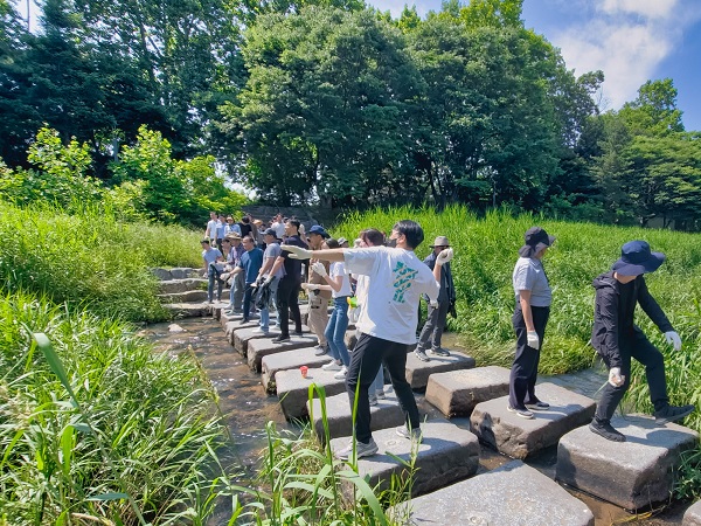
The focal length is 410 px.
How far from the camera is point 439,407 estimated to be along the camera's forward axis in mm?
4621

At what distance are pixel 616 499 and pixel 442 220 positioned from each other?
26.7ft

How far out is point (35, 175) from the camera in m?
11.8

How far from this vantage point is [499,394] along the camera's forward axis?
4656 mm

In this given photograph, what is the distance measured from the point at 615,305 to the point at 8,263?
7.74m

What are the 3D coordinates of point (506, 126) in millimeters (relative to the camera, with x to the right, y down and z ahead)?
(8304, -7247, 22094)

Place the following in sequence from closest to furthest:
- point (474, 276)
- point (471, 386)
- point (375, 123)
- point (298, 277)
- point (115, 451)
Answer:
point (115, 451), point (471, 386), point (298, 277), point (474, 276), point (375, 123)

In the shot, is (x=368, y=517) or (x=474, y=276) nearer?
(x=368, y=517)

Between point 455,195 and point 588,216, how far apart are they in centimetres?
1074

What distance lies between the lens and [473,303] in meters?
8.02

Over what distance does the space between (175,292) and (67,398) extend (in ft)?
25.4

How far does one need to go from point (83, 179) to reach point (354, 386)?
12.7 m

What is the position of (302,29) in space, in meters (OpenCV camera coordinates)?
(-2.34, -11.27, 20.06)

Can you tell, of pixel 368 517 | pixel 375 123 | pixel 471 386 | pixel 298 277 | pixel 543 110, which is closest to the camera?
pixel 368 517

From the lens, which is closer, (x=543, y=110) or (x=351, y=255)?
(x=351, y=255)

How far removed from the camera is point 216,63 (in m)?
24.5

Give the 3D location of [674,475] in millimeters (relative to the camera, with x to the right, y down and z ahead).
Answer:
(2422, 1584, 3100)

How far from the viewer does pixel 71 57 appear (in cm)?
2033

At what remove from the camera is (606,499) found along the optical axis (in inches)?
120

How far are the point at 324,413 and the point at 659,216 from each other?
3904 centimetres

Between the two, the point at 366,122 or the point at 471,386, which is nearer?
the point at 471,386

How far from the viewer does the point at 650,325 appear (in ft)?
16.4

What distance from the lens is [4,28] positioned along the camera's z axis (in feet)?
64.7
